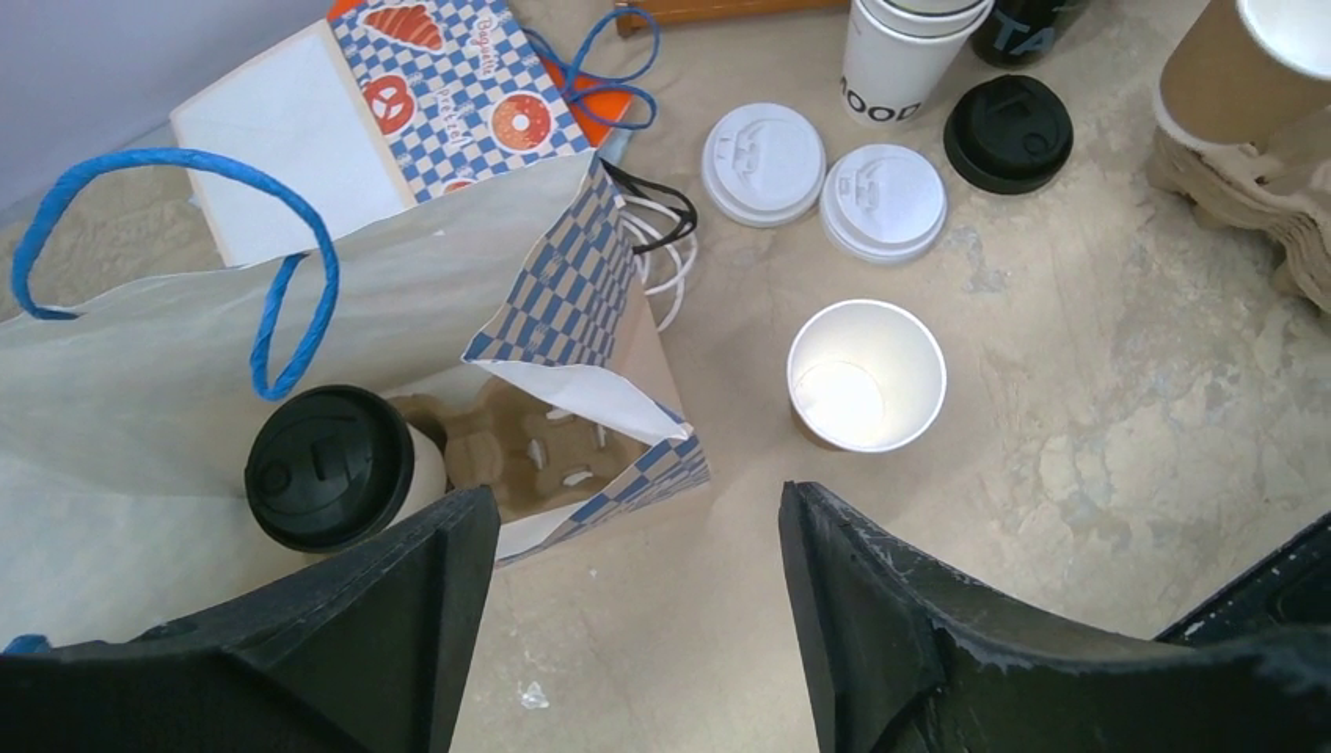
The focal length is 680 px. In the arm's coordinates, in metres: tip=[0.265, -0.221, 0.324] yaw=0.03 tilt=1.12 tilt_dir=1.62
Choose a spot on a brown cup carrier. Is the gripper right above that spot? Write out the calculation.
Brown cup carrier: at (529, 451)
Where the gripper would land: (684, 554)
Offset right in the image ~ -0.104 m
Offset up in the image ~ 0.068 m
Image right, in the arm's axes = (cos(yaw), sin(yaw)) = (cos(0.03), sin(0.03)) = (1.000, 0.030)
Image up, in the arm's axes = (-sin(yaw), cos(yaw)) = (-0.030, 1.000)
Move = offset right * image right + offset up * image up = -0.104 * (1.000, 0.030) + 0.068 * (-0.030, 1.000) = (-0.106, 0.065) m
New position = tip + move = (0.265, -0.221) + (-0.106, 0.065) = (0.159, -0.156) m
Length of the move = sqrt((-0.106)**2 + 0.065**2) = 0.124 m
Lined up (within 0.02 m)? 0.124 >= 0.02, so no
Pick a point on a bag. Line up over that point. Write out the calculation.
Bag: at (542, 286)
Where the gripper would land: (684, 554)
Offset right in the image ~ -0.040 m
Offset up in the image ~ 0.077 m
Image right, in the arm's axes = (cos(yaw), sin(yaw)) = (cos(0.03), sin(0.03)) = (1.000, 0.030)
Image up, in the arm's axes = (-sin(yaw), cos(yaw)) = (-0.030, 1.000)
Move = offset right * image right + offset up * image up = -0.040 * (1.000, 0.030) + 0.077 * (-0.030, 1.000) = (-0.042, 0.076) m
New position = tip + move = (0.265, -0.221) + (-0.042, 0.076) = (0.223, -0.145) m
Length of the move = sqrt((-0.042)**2 + 0.076**2) = 0.087 m
Lined up before the move (within 0.02 m)? 0.087 >= 0.02, so no
